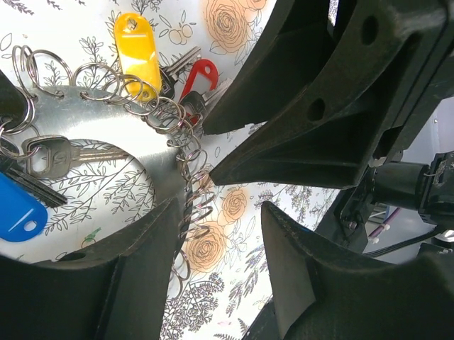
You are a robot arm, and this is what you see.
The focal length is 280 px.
So in this frame, is the dark-headed key seen at column 10, row 168 off to the right or the left of the gripper? left
Which lateral direction should the end effector move to get clear of the silver key seen at column 65, row 156? right
Centring the blue plastic tag seen at column 24, row 215 horizontally in the frame: does it need to travel right or left? right
